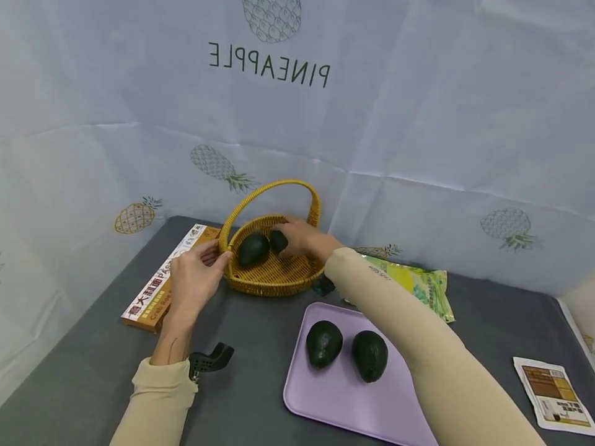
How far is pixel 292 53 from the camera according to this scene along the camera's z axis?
0.410 metres

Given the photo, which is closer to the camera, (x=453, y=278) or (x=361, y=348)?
(x=361, y=348)

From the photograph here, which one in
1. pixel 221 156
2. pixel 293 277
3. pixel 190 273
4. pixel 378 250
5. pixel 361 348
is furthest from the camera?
pixel 378 250

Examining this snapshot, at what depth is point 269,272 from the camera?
0.647 metres

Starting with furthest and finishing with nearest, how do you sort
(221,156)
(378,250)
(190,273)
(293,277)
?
(378,250), (293,277), (221,156), (190,273)

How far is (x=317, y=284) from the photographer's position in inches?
19.71

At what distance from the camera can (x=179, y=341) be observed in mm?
387

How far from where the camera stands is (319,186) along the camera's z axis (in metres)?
0.572

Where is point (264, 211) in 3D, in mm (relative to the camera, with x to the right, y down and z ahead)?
(-82, -32, 709)

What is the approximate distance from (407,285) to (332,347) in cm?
24.8

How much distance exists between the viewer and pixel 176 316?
0.397 meters

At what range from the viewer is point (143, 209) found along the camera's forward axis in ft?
2.335

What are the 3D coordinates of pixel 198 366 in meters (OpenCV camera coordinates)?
(-0.137, 0.221, 0.396)

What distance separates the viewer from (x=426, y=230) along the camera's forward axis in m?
0.648

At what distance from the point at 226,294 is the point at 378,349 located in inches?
12.82

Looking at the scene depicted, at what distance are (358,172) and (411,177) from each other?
10.2cm

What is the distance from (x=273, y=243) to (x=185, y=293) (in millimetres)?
293

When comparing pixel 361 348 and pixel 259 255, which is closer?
pixel 361 348

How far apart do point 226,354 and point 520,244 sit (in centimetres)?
63.9

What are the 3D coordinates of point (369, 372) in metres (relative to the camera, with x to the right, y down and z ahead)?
(0.119, 0.276, 0.474)

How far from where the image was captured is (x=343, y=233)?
2.222 ft

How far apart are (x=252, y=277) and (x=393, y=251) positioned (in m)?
0.350

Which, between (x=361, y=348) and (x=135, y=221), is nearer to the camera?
(x=361, y=348)
